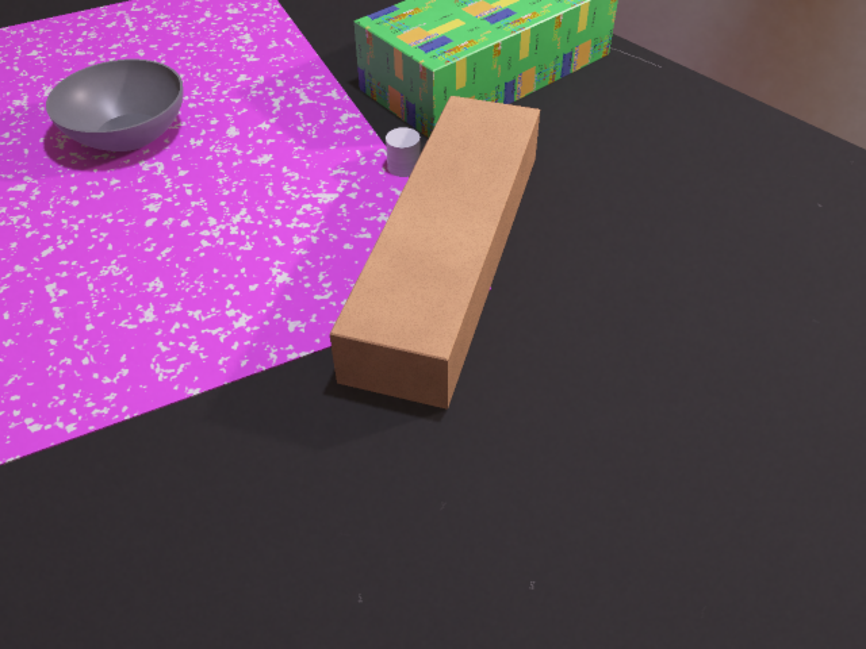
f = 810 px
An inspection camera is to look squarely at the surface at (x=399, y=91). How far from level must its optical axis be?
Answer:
0°
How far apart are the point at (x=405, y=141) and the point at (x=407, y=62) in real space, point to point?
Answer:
61 mm
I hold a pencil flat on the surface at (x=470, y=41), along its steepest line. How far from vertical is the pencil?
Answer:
90°
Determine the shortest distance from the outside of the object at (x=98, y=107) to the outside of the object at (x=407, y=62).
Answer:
130 mm
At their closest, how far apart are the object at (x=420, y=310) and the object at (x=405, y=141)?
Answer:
12 mm
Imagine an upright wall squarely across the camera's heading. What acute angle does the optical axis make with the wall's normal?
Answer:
48°
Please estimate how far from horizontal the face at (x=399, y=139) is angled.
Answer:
1°
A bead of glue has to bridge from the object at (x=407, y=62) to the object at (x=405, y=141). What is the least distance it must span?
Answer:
25 mm
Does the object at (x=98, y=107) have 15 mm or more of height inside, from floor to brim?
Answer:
Yes
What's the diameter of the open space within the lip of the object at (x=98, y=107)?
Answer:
90 mm
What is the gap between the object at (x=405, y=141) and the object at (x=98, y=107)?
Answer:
150 mm
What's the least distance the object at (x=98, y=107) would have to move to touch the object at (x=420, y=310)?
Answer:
185 mm
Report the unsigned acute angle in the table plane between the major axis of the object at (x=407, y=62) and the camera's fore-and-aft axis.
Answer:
51°
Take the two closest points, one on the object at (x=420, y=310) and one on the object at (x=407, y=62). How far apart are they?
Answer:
11 mm
